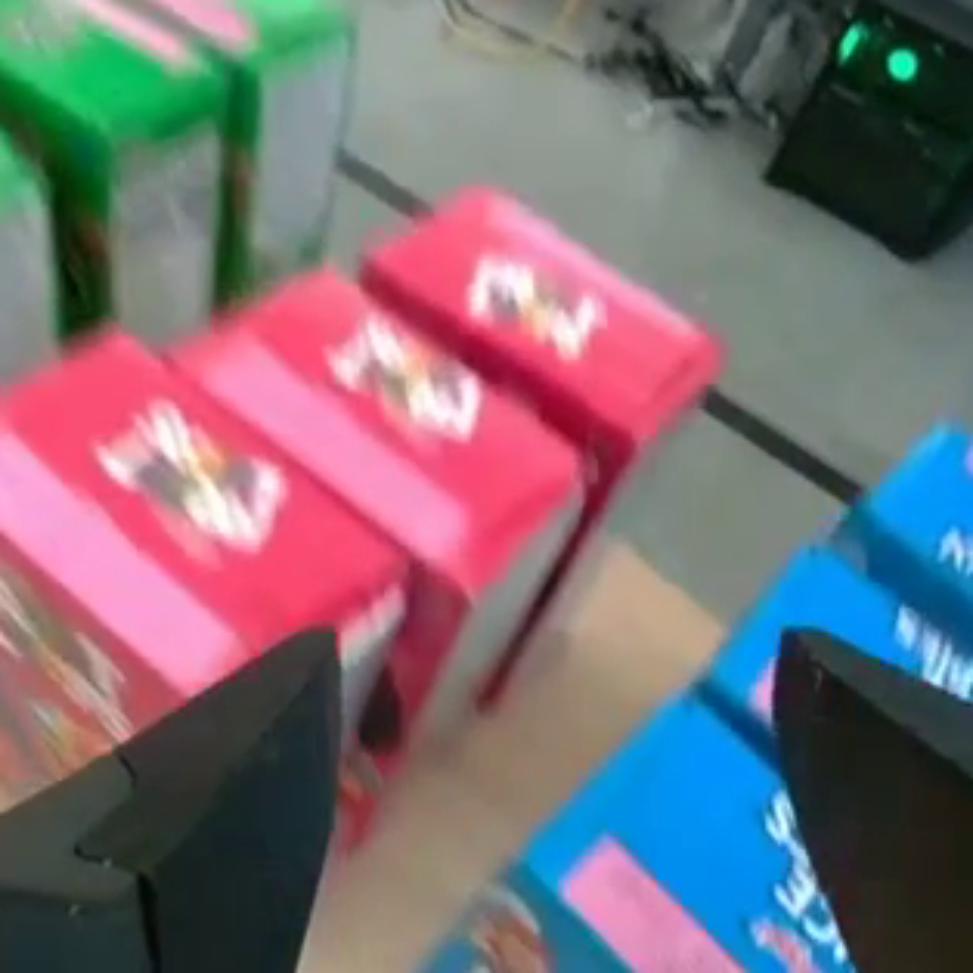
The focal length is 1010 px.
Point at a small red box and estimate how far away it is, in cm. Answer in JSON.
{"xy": [491, 280], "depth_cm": 21.2}
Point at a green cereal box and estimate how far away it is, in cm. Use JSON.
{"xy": [91, 79], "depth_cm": 22.4}
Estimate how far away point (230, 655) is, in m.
0.144
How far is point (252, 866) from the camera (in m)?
0.076
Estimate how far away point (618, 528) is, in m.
0.251
